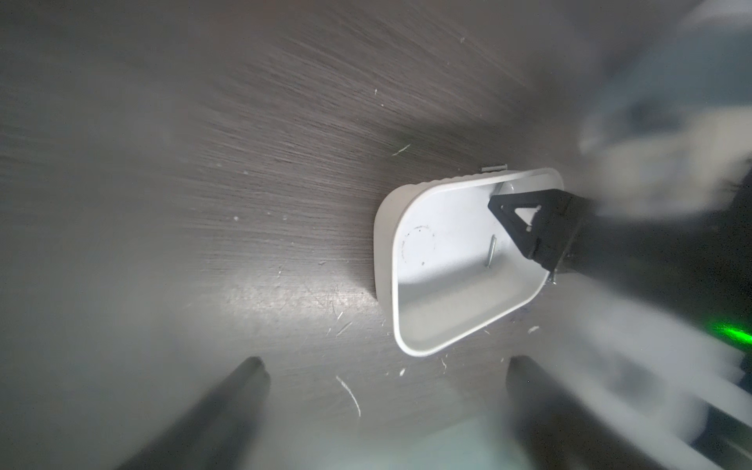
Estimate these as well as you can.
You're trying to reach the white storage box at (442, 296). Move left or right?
Right
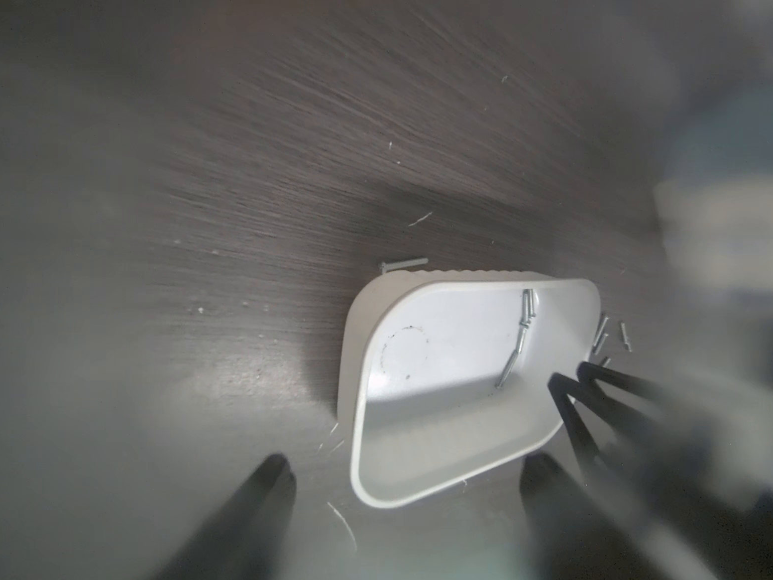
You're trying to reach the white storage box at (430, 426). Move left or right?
Right
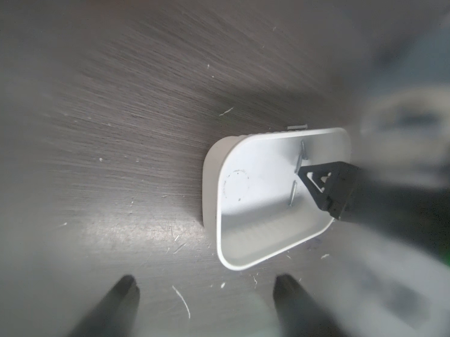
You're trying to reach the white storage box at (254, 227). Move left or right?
Right
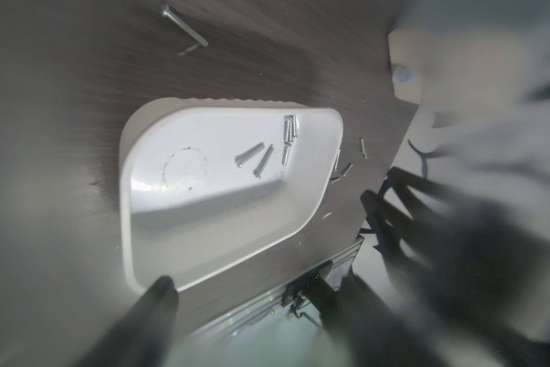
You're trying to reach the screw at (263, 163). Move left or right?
Right
